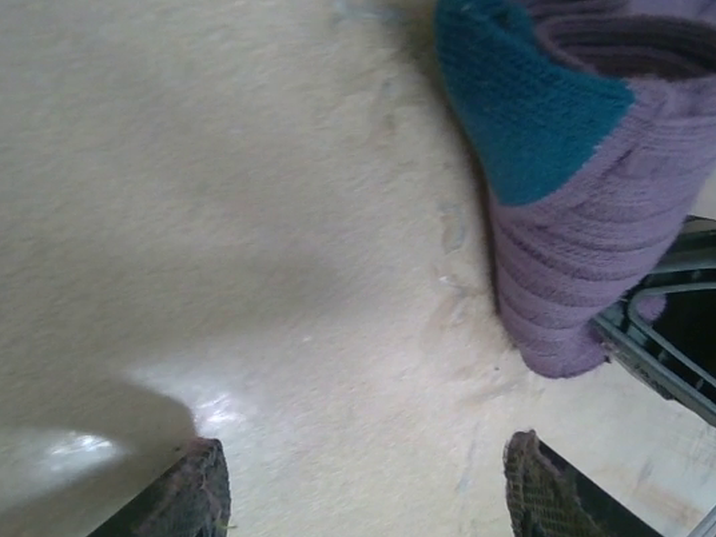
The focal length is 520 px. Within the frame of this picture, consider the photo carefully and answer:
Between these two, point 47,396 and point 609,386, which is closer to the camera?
point 47,396

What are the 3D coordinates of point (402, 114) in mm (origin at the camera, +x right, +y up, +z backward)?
(9, 33, -111)

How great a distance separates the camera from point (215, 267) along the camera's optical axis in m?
0.091

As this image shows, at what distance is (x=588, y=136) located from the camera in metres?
0.095

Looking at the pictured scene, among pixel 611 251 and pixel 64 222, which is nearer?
pixel 64 222

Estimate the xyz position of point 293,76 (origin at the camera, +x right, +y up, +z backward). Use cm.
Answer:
(-1.1, 3.4, -9.2)

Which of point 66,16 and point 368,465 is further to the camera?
point 368,465

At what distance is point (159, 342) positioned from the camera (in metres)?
0.087

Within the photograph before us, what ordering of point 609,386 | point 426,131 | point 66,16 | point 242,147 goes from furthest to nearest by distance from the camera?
point 609,386 → point 426,131 → point 242,147 → point 66,16

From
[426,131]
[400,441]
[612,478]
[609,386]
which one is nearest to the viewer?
[426,131]

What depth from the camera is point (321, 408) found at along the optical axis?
0.116 metres

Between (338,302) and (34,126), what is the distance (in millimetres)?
64

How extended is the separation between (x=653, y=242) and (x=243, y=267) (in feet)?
0.299

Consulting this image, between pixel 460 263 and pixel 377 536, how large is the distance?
7.9 centimetres

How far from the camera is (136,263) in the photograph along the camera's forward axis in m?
0.082

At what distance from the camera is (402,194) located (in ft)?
0.383

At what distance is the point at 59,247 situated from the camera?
0.074 m

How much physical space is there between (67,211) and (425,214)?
0.250 ft

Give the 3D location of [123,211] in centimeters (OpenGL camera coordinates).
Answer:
(-3.5, 0.9, -7.9)

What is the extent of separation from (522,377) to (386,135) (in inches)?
4.14

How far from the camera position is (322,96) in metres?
0.097

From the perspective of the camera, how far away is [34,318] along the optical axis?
0.242ft

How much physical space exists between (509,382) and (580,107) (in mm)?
105
